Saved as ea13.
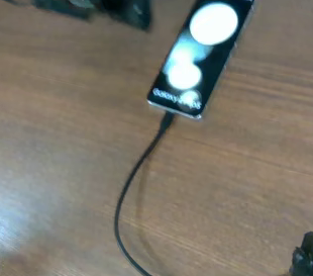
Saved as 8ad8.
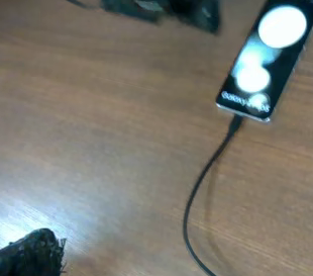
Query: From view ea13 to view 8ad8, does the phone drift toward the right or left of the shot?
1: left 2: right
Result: 2
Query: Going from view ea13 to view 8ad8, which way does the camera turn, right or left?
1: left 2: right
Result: 1
